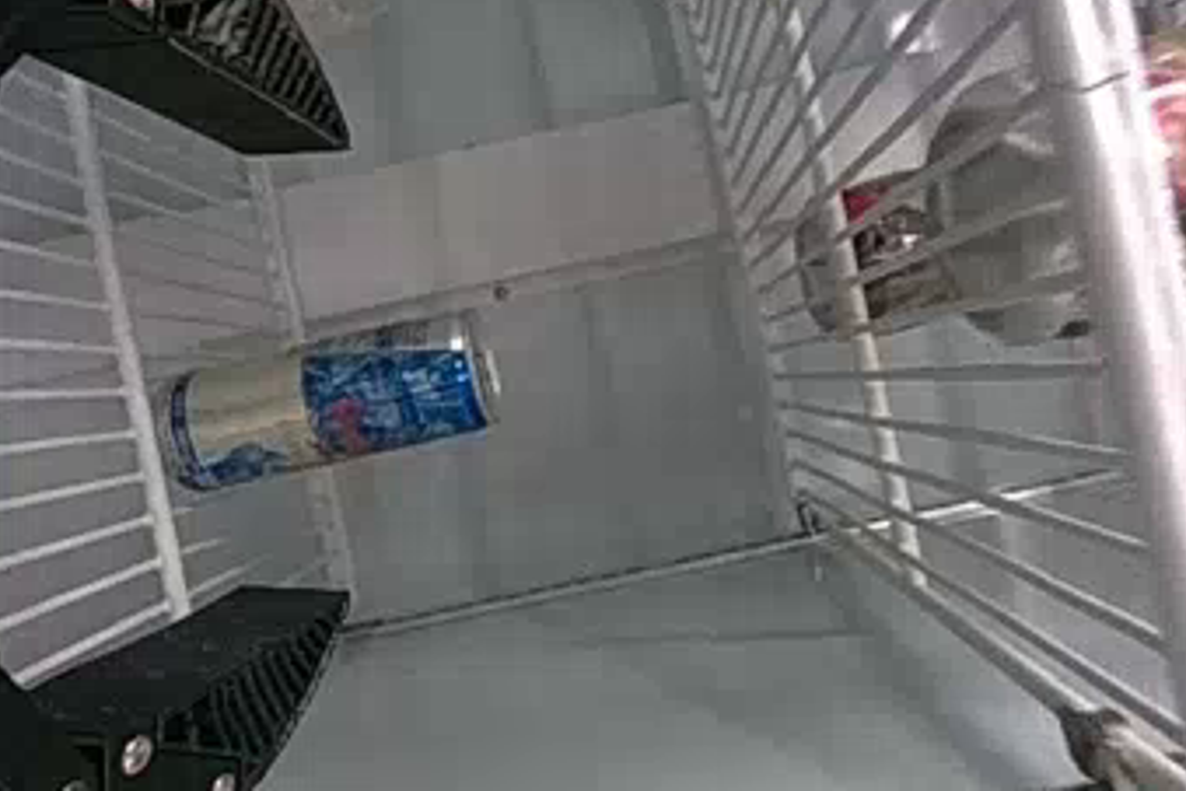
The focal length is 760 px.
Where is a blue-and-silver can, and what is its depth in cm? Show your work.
Pixel: (383, 390)
Edges: (314, 346), (338, 459)
Size in pixels = √((338 - 314)² + (459 - 346)²) = 116 px
True size ≈ 4.7 cm
Distance from the camera = focal length · true size / size in pixels = 760 · 4.7 / 116 = 30.8 cm
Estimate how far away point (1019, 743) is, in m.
0.20
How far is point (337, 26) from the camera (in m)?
0.34
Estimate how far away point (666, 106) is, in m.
0.46
